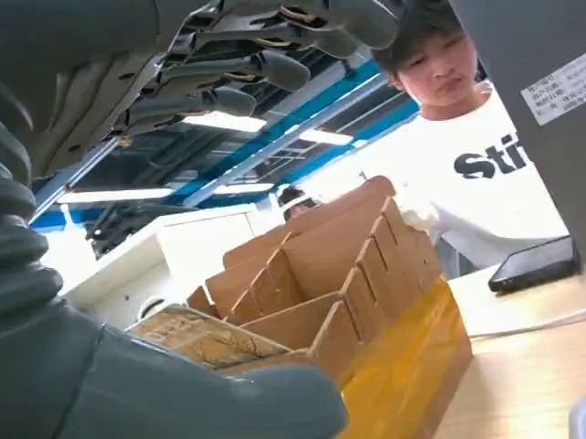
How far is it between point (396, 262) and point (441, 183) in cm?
57.1

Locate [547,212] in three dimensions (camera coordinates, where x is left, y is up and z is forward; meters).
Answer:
(-0.431, 0.012, 0.641)

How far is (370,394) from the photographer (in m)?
0.168

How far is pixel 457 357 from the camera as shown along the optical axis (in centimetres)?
24.0

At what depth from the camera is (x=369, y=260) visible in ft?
0.658

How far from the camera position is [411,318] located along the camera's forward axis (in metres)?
0.215

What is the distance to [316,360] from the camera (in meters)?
0.149

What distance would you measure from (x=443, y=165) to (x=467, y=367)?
0.567 metres

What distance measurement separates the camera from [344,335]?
0.546ft

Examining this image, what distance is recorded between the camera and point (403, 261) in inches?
9.10

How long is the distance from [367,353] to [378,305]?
2.7 cm

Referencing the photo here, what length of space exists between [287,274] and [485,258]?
1.837 feet

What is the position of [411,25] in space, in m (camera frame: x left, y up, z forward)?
(-0.202, 0.331, 0.661)

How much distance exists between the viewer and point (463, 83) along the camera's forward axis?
2.371ft

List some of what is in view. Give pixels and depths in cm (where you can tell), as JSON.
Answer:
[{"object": "yellowish patterned card", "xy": [204, 336], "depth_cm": 15.8}, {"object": "phone", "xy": [537, 262]}]
